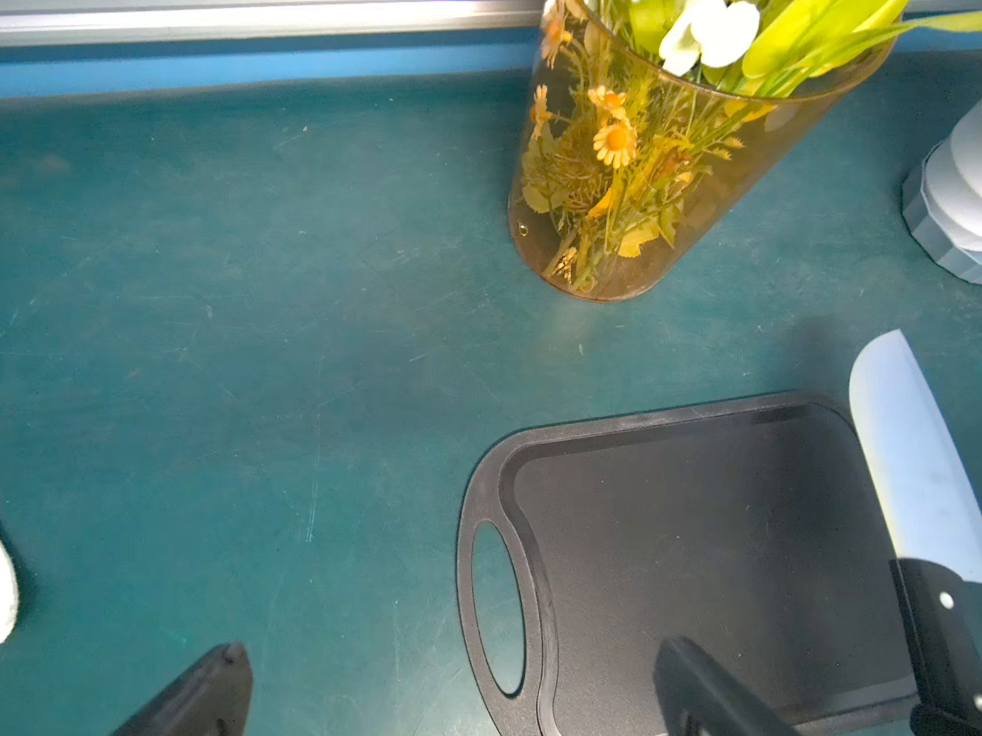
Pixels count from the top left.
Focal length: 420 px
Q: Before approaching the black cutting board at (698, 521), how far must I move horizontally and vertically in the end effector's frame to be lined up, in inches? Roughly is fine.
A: right 6 inches, then down 4 inches
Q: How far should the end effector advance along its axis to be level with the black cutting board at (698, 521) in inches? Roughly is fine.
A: 6 inches
